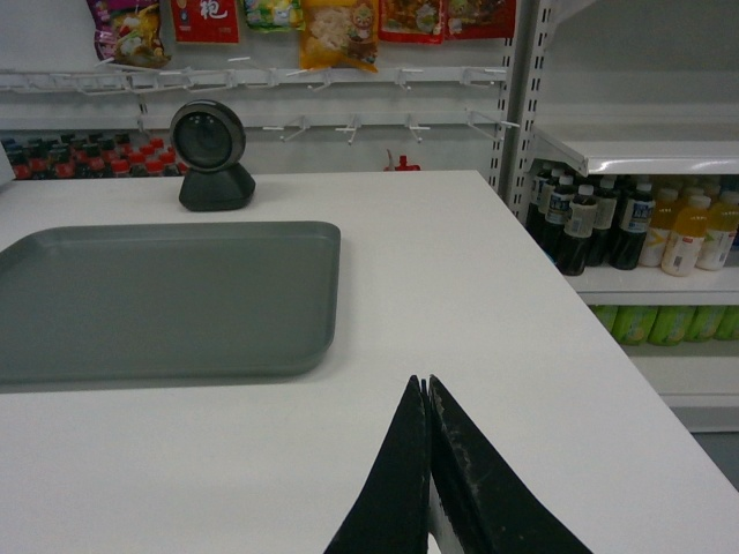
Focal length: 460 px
Determine whether the spot at (x=531, y=356) is positioned farther from the camera than the spot at (x=460, y=83). True or false?

False

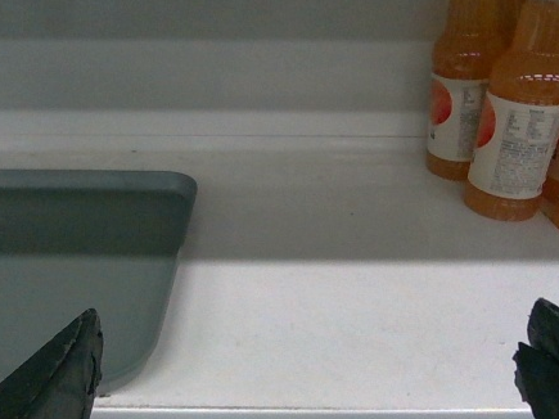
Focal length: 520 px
Determine whether the spot at (x=447, y=302) is positioned farther from the camera than the spot at (x=354, y=135). True or false?

False

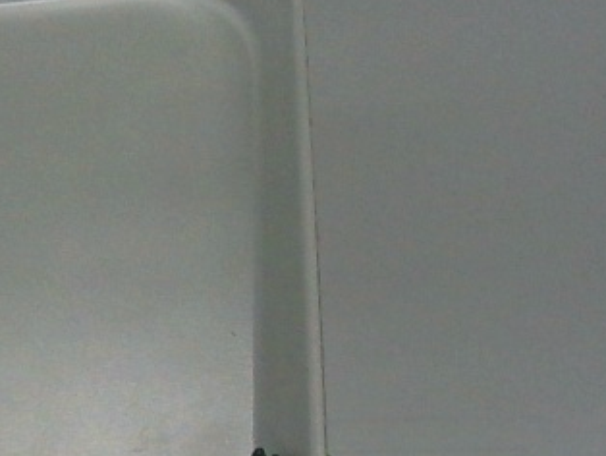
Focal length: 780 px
Determine whether the spot at (x=161, y=132) is positioned farther from the camera than the spot at (x=149, y=439). True or false?

True

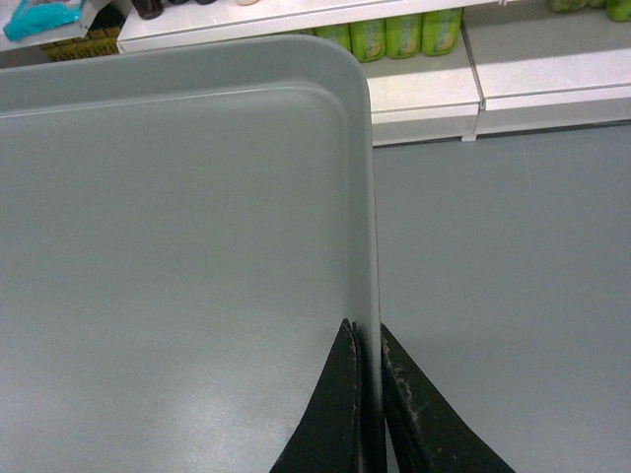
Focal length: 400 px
Determine whether the spot at (x=531, y=156) is positioned farther from the camera than the spot at (x=343, y=62). True or false?

True

